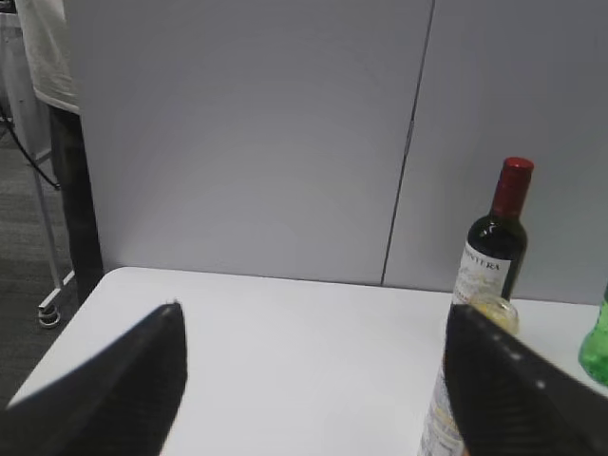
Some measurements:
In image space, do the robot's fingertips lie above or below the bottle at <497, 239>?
The robot's fingertips appear below the bottle at <497, 239> in the image.
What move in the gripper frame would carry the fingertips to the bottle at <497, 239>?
The TCP reaches the bottle at <497, 239> after a tool-frame translation of 13.4 cm to the right, 6.2 cm down and 20.9 cm forward.
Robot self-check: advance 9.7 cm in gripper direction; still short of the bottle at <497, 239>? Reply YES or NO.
YES.
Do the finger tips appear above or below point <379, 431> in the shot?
In the shot, the finger tips are above point <379, 431>.
